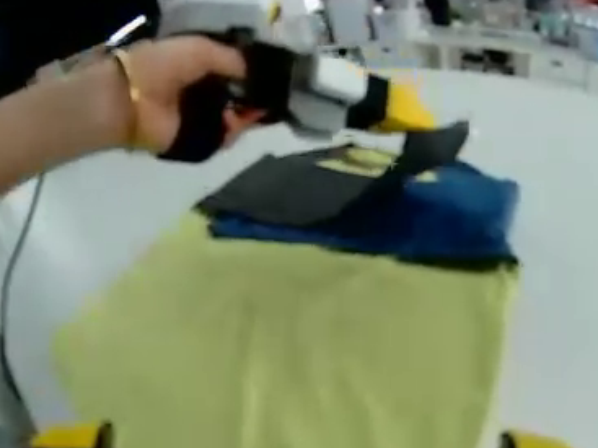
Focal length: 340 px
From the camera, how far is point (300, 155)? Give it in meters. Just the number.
0.478

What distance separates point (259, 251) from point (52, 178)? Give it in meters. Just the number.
1.043

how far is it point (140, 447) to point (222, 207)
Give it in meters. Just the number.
0.264

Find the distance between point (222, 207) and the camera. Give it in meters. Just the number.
0.378

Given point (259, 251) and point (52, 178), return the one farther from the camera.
point (52, 178)

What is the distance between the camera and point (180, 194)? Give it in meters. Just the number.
0.468

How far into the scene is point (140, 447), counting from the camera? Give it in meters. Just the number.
0.167

